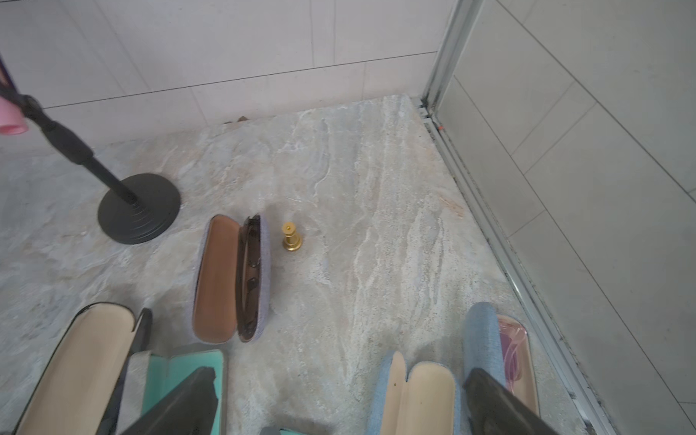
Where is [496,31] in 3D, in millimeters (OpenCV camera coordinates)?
(230, -270, 420)

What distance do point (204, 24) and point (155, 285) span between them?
1.183 ft

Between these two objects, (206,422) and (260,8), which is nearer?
(206,422)

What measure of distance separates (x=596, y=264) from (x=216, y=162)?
1.935 feet

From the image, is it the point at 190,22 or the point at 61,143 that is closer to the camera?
the point at 61,143

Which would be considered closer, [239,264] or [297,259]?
[239,264]

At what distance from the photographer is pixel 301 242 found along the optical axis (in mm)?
381

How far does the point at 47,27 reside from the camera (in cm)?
33.8

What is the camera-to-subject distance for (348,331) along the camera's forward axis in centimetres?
33.2

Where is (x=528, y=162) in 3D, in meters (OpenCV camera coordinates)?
(0.276, -0.077, 0.406)

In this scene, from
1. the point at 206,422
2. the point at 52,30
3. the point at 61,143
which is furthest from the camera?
the point at 52,30

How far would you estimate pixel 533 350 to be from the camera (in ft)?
1.11

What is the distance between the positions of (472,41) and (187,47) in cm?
47.0

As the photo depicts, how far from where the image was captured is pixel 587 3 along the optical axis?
0.30 m

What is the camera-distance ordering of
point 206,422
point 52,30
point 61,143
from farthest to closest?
point 52,30
point 61,143
point 206,422

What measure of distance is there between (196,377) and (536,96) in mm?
479

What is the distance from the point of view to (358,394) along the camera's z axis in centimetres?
30.0

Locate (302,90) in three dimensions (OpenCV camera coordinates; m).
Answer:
(-0.089, -0.226, 0.500)

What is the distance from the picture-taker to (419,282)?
1.208 ft

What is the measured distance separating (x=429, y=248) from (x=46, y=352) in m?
0.53

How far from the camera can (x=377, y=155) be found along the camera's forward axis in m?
0.48

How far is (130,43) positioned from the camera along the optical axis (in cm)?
37.4

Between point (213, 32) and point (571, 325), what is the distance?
668 mm
